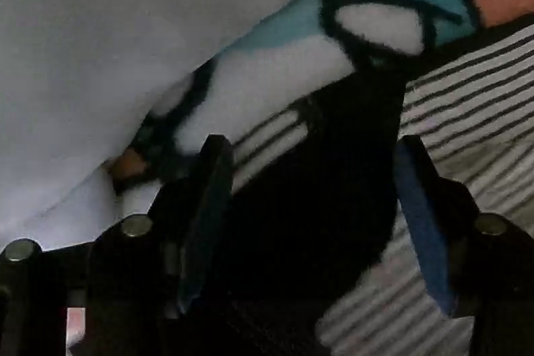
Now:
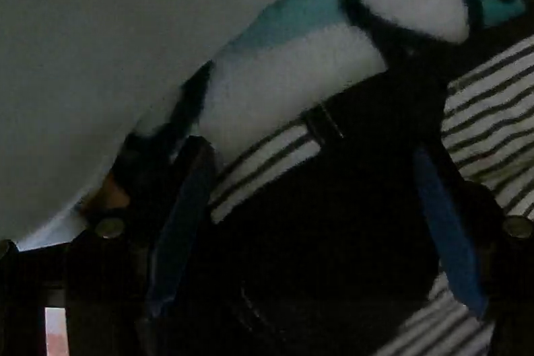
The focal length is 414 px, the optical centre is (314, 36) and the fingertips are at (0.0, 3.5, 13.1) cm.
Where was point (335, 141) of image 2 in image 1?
[320, 126]
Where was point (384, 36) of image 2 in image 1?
[353, 47]
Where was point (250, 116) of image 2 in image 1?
[247, 104]
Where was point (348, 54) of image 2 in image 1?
[325, 60]
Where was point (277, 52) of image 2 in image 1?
[268, 55]
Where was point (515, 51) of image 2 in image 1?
[463, 61]
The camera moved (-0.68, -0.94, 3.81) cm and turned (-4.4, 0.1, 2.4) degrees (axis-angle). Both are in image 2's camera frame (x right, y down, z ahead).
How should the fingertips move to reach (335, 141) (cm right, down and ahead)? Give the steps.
In image 1: (320, 126)
Lens distortion: small
With the camera's turn undone = (320, 126) rotated by (4.4, -0.1, -2.4) degrees = (322, 93)
Parallax in y = 93 − 141 = -48 px
Pixels from centre = 93 − 36 = 57 px
Depth = (focal length × move down − pixels from centre × move ahead) / parallax = (414 × (-0.94) − 57 × 3.81) / (-48) = (-389.16 − 217.17) / (-48) = -606.33 / (-48) = 12.6 cm
Right of the camera = (x − centre x) × depth / focal length = (335 − 314) × 12.6 / 414 = 0.6 cm
Down from the camera = (y − centre y) × depth / focal length = (141 − 36) × 12.6 / 414 = 3.2 cm
Offset = (right, down, depth) − fingertips = (0.6, 3.2, 12.6) − (0.0, 3.5, 13.1) = (0.6, -0.3, -0.5) cm
Would the fingertips close on that exact spot? yes
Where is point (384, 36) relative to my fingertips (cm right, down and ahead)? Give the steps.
In image 1: (353, 47)
Lens distortion: small
With the camera's turn undone = (353, 47) rotated by (4.4, -0.1, -2.4) degrees = (352, 14)
Parallax in x = 352 − 384 = -32 px
Pixels from centre = 352 − 314 = 38 px
Depth = (focal length × move right − pixels from centre × move ahead) / parallax = (414 × (-0.68) − 38 × 3.81) / (-32) = (-281.52 − 144.78) / (-32) = -426.3 / (-32) = 13.3 cm
Right of the camera = (x − centre x) × depth / focal length = (384 − 314) × 13.3 / 414 = 2.2 cm
Down from the camera = (y − centre y) × depth / focal length = (36 − 36) × 13.3 / 414 = 0.0 cm
Offset = (right, down, depth) − fingertips = (2.2, 0.0, 13.3) − (0.0, 3.5, 13.1) = (2.2, -3.5, 0.2) cm
Would the fingertips close on that exact spot? no
